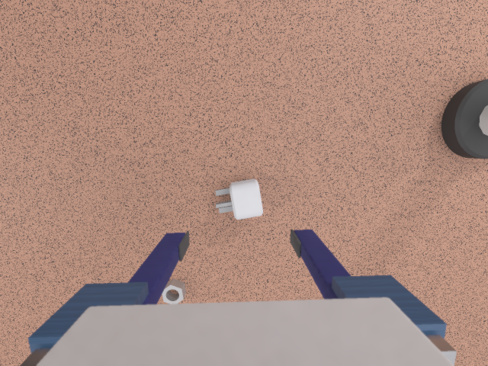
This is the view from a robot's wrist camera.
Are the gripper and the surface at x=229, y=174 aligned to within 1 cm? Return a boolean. false
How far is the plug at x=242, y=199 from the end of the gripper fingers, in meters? The plug at x=242, y=199 is located 0.095 m from the end effector's fingertips.
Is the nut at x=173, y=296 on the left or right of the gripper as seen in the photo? The lateral correction needed for the nut at x=173, y=296 is to the left.
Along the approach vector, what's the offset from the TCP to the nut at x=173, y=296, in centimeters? Counting only the direction the gripper points, the nut at x=173, y=296 is ahead of the jaw tips by 12.1 cm.
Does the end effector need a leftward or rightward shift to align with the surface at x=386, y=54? In this image, the surface at x=386, y=54 sits on the gripper's right.
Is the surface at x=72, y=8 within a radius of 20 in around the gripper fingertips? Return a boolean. true
